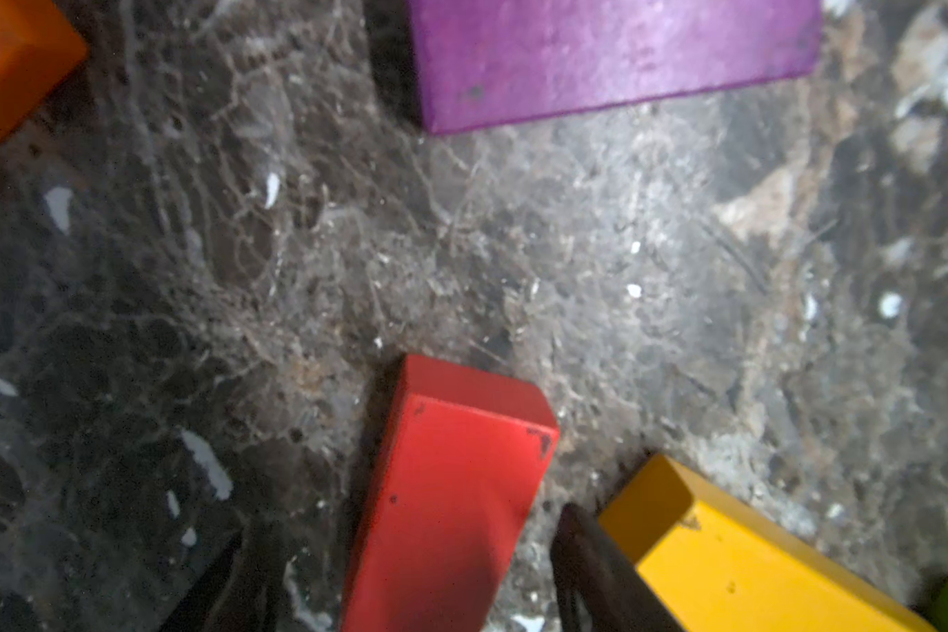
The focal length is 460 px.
What is the lateral distance, with direction, from the gripper tips to the yellow block near (787, 621)?
(A) 7.9 cm right
(B) 7.9 cm left
A

Check whether the end effector's approach axis comes within 4.5 cm of the red block near (470, 431).
(A) No
(B) Yes
B

Teleop question: on the wrist feed, do I drive up or down to aim at the yellow block near (787, 621)?
(A) up
(B) down
B

